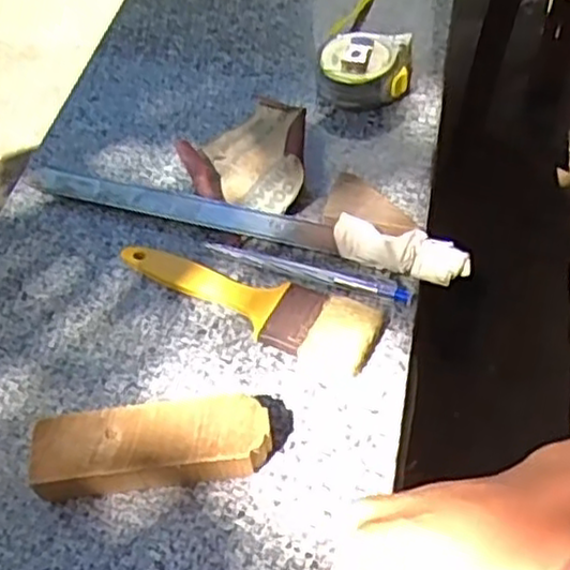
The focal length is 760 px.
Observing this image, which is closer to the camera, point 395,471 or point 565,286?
point 395,471

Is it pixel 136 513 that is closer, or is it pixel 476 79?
pixel 136 513

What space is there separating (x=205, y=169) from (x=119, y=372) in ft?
0.527

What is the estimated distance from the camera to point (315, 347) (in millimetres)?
448

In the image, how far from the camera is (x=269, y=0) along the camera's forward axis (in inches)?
26.96

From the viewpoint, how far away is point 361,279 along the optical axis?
18.68 inches

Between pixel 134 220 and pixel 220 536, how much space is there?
0.237 m

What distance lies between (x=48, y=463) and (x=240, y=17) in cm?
44.2

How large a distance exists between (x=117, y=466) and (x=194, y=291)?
13.2cm

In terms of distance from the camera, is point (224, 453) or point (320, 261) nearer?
point (224, 453)

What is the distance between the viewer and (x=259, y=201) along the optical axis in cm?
52.6

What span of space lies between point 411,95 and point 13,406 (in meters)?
0.371

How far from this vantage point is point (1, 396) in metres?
0.450

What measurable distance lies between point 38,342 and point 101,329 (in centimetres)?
4.0

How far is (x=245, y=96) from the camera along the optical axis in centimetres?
60.4

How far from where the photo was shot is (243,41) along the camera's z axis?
652 mm

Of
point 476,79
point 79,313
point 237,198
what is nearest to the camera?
point 79,313

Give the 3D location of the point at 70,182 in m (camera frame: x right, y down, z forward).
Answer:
(-0.154, -0.073, 0.545)

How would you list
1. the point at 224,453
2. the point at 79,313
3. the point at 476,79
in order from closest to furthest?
the point at 224,453, the point at 79,313, the point at 476,79

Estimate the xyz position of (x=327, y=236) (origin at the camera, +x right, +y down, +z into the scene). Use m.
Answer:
(0.028, -0.032, 0.496)

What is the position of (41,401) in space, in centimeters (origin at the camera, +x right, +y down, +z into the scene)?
(-14.4, 6.9, 44.6)

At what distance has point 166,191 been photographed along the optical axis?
0.545 meters

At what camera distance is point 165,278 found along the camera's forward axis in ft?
1.603
